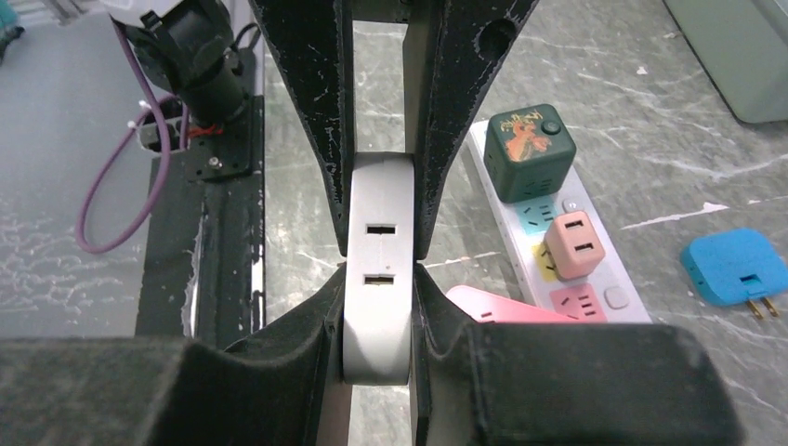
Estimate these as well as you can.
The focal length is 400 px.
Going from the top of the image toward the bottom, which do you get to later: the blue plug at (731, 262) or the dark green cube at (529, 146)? The blue plug.
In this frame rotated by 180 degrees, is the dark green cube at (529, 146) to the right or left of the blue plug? Right.
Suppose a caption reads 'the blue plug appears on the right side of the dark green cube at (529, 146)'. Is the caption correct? Yes.
